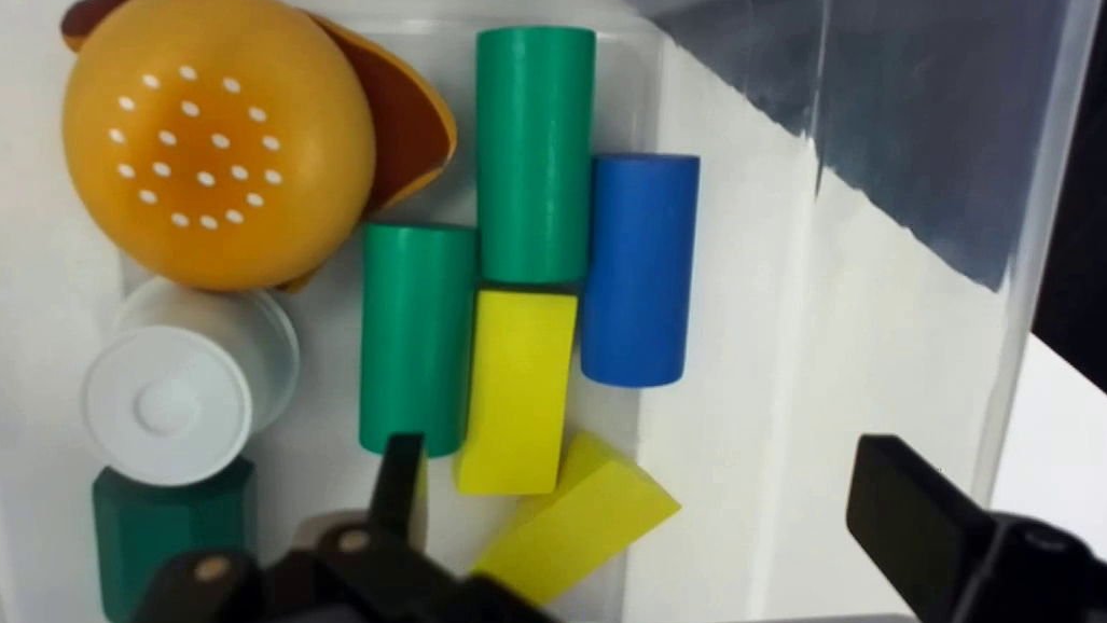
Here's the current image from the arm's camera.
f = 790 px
What is the maximum extent of the blue cylinder?
A. 3.8 centimetres
B. 6.1 centimetres
C. 2.3 centimetres
D. 9.8 centimetres
Answer: B.
What is the maximum extent of the yellow block at x=522, y=345?
A. 5.9 centimetres
B. 2.9 centimetres
C. 12.0 centimetres
Answer: A.
How far does the camera sit from the toy burger bun at x=259, y=129?
A. 24.2 centimetres
B. 17.1 centimetres
Answer: B.
Would a ruler show the blue cylinder as wider than 4.3 centimetres?
A. Yes
B. No
Answer: B.
I'm about to grab the yellow block at x=522, y=345. How wide is it?
A. 5.4 centimetres
B. 2.6 centimetres
Answer: B.
Can you measure the toy burger bun at x=259, y=129 to the yellow block at x=522, y=345?
A. 37.3 centimetres
B. 17.9 centimetres
C. 8.5 centimetres
Answer: C.
